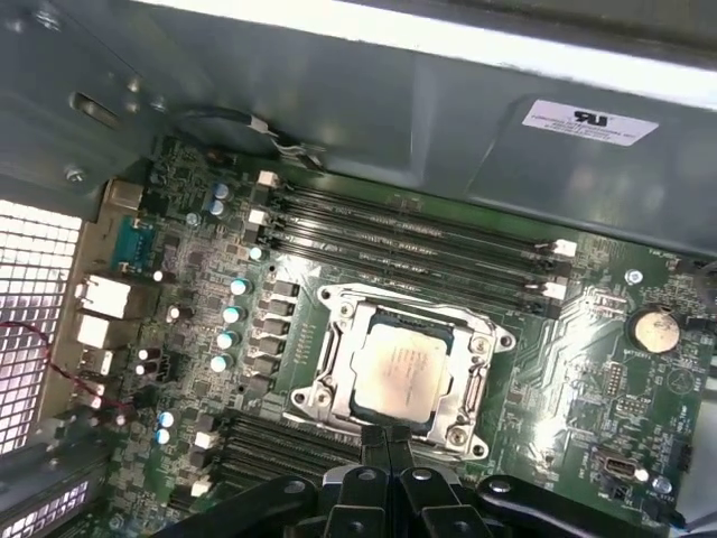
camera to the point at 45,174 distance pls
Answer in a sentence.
I'd estimate 6.7in.
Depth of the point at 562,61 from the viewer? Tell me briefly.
Roughly 3.1in from the viewpoint.
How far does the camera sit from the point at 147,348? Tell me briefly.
Somewhere near 9.2in.
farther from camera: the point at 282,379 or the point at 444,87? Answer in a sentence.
The point at 282,379 is the more distant one.
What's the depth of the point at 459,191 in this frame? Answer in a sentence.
That's 8.4in.
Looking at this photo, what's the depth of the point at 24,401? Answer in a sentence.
The camera is 7.9in from the point at 24,401.
